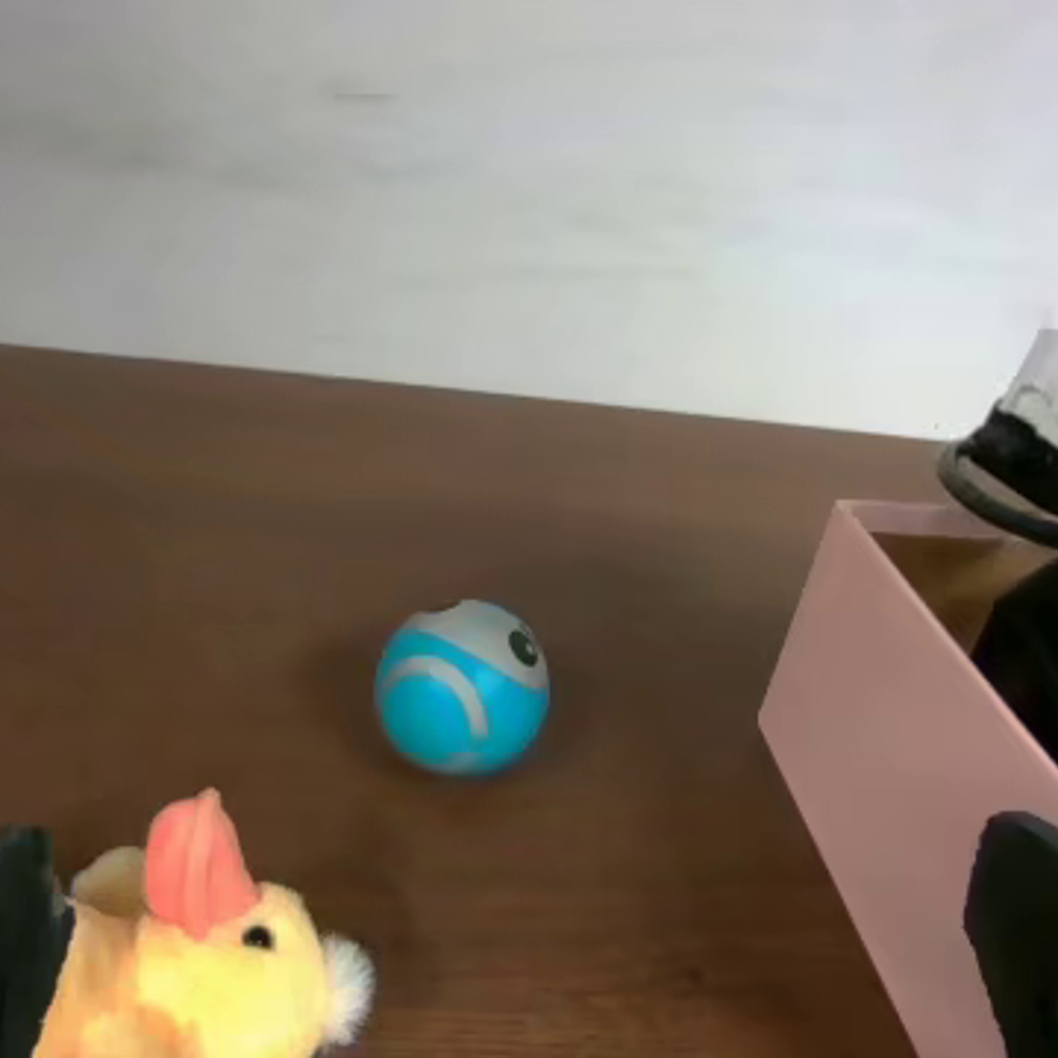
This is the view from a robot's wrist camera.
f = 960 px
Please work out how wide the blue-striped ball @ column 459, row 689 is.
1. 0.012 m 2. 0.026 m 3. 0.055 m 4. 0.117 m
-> 3
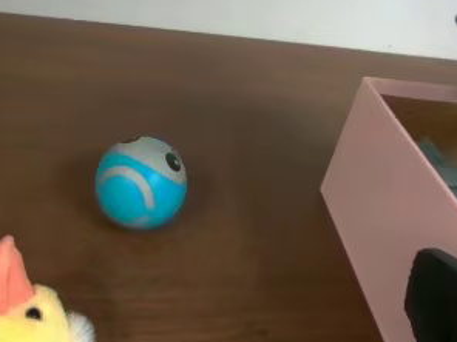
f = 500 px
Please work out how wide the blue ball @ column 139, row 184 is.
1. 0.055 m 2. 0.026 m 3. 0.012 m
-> 1
